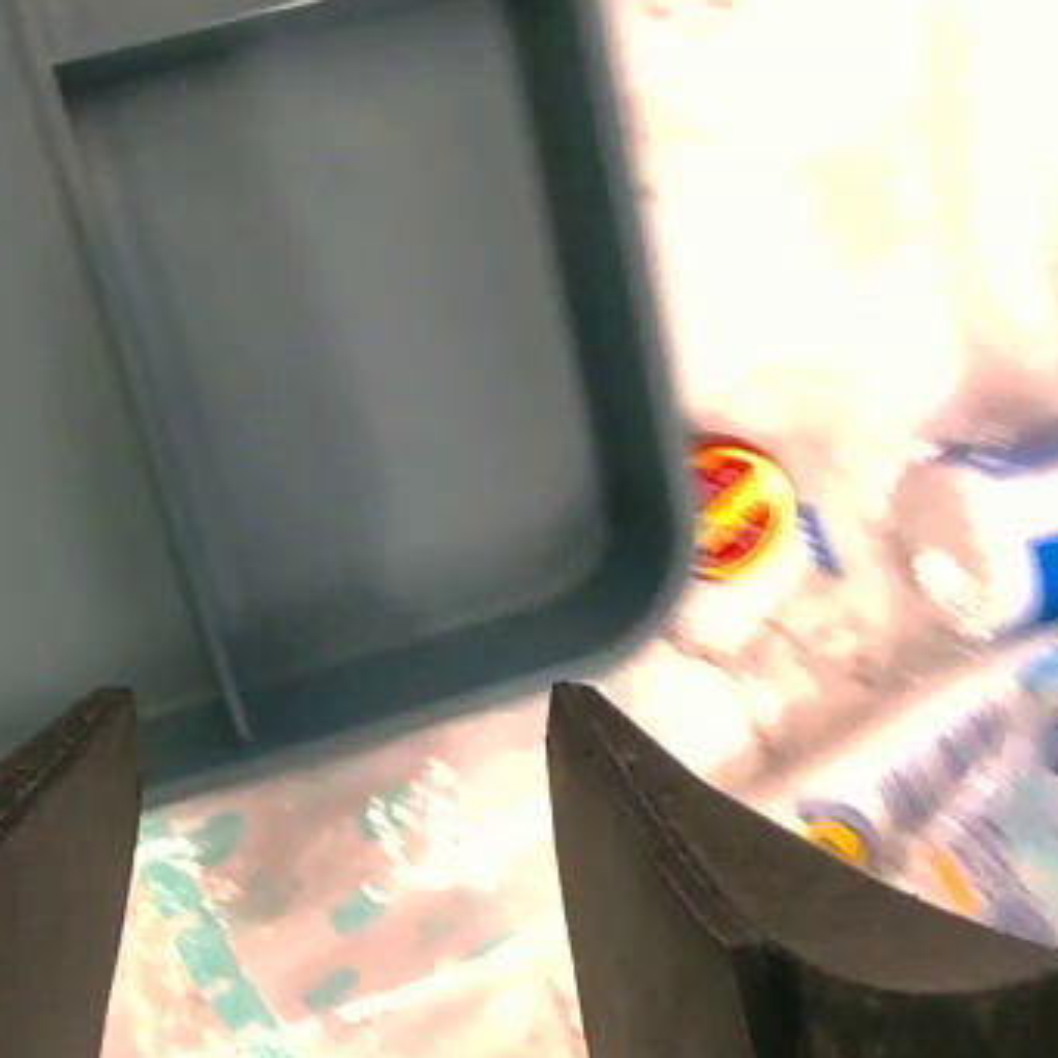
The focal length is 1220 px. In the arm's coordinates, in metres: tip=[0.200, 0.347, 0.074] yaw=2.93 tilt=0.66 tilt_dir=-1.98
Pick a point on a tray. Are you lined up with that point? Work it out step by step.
Tray: at (51, 240)
Going straight down, the gripper lands at: (300, 578)
Gap right in the image ≈ -0.039 m
Gap up in the image ≈ 0.057 m
Image right, in the arm's axes = (cos(yaw), sin(yaw)) = (cos(2.93), sin(2.93)) = (-0.978, 0.210)
Image up, in the arm's axes = (-sin(yaw), cos(yaw)) = (-0.210, -0.978)
Move = gap right · image right + gap up · image up = -0.039 · (-0.978, 0.210) + 0.057 · (-0.210, -0.978) = (0.026, -0.064) m
Target = tip + move = (0.200, 0.347) + (0.026, -0.064) = (0.226, 0.283) m
Length of the move = √(0.026² + (-0.064)²) = 0.069 m
Lined up (within 0.02 m)? 0.069 ≥ 0.02, so no
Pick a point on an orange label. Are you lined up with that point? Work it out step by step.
Orange label: at (746, 497)
Going straight down, the gripper lands at: (300, 578)
Gap right in the image ≈ 0.080 m
Gap up in the image ≈ 0.011 m
Image right, in the arm's axes = (cos(yaw), sin(yaw)) = (cos(2.93), sin(2.93)) = (-0.978, 0.210)
Image up, in the arm's axes = (-sin(yaw), cos(yaw)) = (-0.210, -0.978)
Move = gap right · image right + gap up · image up = 0.080 · (-0.978, 0.210) + 0.011 · (-0.210, -0.978) = (-0.081, 0.006) m
Target = tip + move = (0.200, 0.347) + (-0.081, 0.006) = (0.119, 0.353) m
Length of the move = √((-0.081)² + 0.006²) = 0.081 m
Lined up (within 0.02 m)? 0.081 ≥ 0.02, so no
